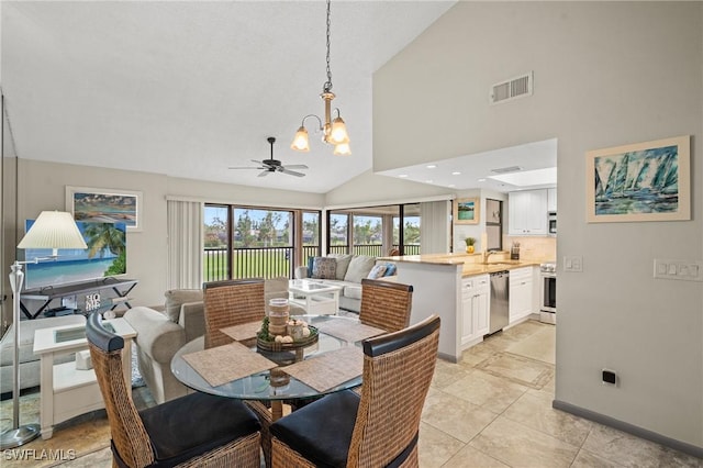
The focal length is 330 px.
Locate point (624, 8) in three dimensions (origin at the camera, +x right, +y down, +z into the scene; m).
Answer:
(1.86, -1.54, 2.27)

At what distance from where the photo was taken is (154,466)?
121 centimetres

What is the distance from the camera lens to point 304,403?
212cm

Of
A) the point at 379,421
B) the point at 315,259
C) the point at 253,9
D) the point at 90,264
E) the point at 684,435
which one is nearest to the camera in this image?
the point at 379,421

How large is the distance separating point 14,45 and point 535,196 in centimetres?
645

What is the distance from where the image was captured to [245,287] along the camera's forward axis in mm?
2482

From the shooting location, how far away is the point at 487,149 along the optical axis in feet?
9.96

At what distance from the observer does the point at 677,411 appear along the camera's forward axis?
2.11 metres

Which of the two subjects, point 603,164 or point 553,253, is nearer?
point 603,164

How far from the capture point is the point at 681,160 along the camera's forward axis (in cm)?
208

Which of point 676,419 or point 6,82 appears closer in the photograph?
point 676,419

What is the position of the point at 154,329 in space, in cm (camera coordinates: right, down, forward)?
(-148, 71, 250)

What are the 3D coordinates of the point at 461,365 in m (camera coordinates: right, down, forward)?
(1.13, 1.35, 3.42)

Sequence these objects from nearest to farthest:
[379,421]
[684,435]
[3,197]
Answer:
[379,421] < [684,435] < [3,197]

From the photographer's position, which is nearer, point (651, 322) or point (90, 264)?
point (651, 322)

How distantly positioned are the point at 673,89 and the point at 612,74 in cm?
37

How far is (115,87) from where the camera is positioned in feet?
11.8

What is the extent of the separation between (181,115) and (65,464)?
12.2 feet

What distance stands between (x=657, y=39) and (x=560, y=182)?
1.03 meters

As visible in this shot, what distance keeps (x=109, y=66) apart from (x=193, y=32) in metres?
0.99

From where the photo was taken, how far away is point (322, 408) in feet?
5.09

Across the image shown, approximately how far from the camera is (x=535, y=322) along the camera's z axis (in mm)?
5035

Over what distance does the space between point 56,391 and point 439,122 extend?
12.5ft
